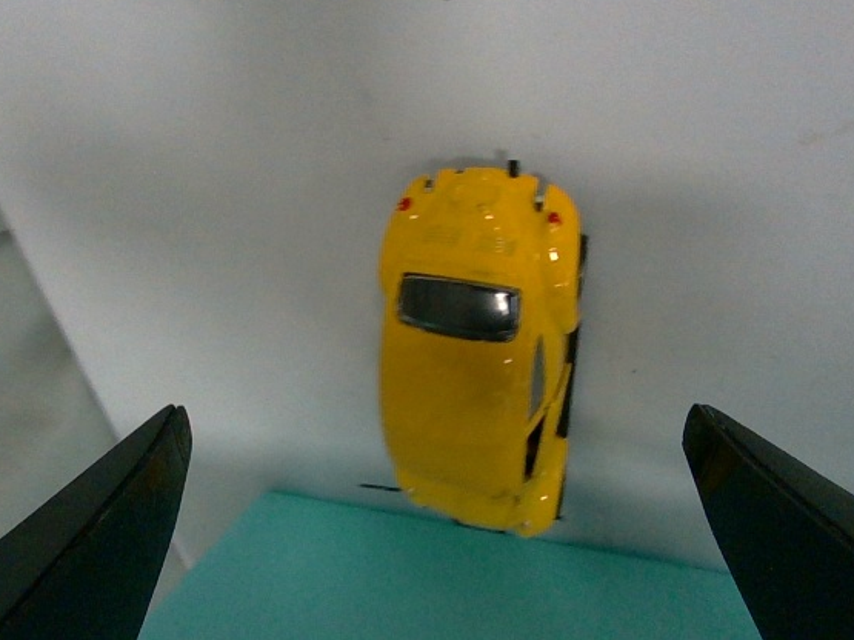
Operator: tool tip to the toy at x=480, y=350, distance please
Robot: 2.9 cm
